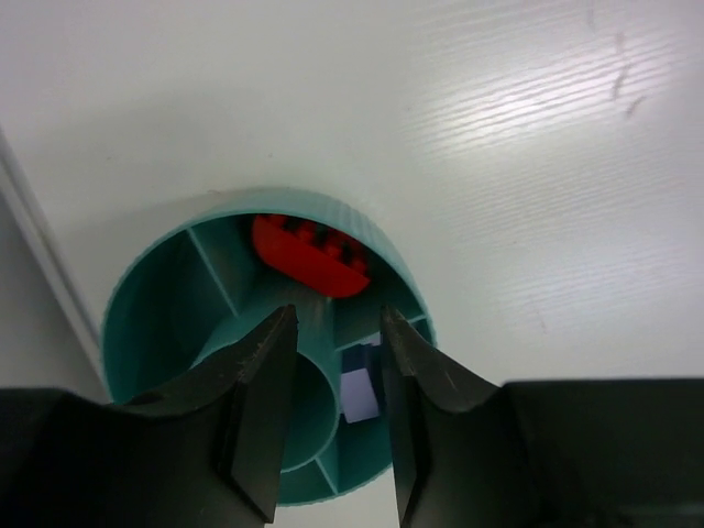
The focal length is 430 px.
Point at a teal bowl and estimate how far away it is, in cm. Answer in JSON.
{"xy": [142, 297], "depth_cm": 20.9}
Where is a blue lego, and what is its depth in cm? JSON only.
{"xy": [361, 393], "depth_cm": 23.2}
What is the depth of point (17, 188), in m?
0.259
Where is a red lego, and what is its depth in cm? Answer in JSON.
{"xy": [310, 254], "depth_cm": 20.9}
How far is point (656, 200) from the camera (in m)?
0.263
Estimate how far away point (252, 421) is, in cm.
8.8
